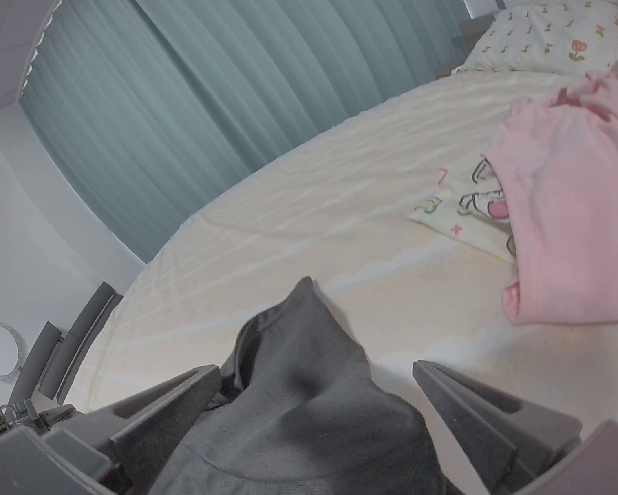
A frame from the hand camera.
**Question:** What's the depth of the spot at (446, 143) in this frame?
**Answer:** 24.8 cm

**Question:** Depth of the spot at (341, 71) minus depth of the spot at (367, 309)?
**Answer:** 81.9 cm

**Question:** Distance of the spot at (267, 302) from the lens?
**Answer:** 20.0 cm

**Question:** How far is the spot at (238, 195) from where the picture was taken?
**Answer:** 74.9 cm

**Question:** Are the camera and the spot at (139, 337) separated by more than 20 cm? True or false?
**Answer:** True

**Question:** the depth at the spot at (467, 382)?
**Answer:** 5.8 cm

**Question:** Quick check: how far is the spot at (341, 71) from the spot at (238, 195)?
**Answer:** 89.6 cm

